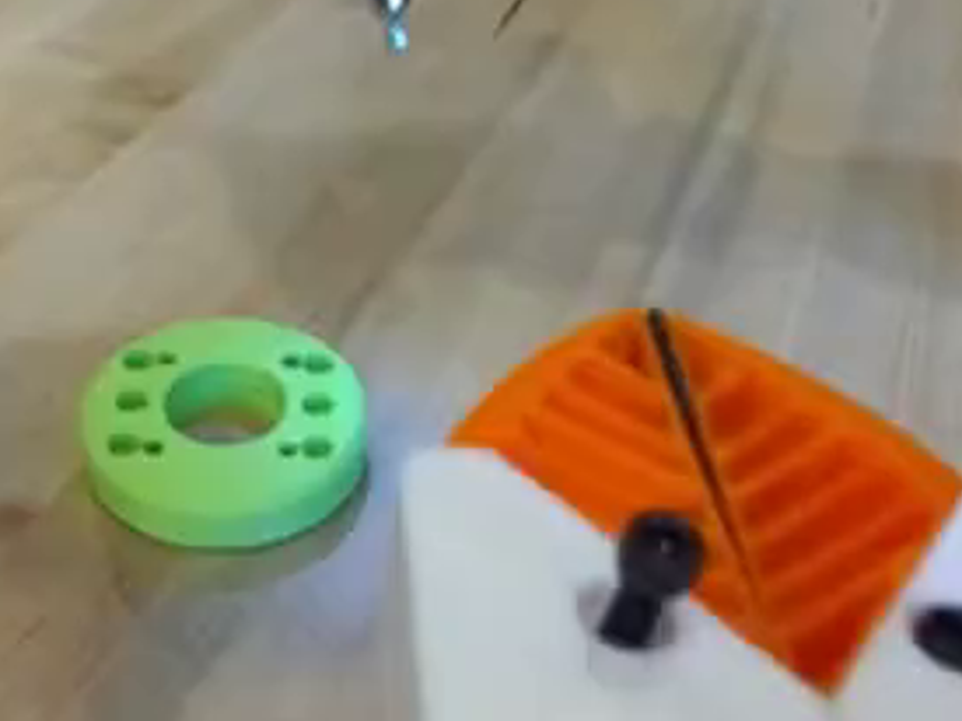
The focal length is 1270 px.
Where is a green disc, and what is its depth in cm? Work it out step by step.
Location: (225, 421)
Endpoints: (82, 434), (362, 434)
Apparent size = 362 - 82 = 280 px
Actual size ~ 8.4 cm
Distance from the camera = focal length * actual size / apparent size = 1270 * 8.4 / 280 = 38.1 cm
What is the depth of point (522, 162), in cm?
55.1
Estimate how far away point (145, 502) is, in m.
0.363
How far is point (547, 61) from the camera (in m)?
0.627
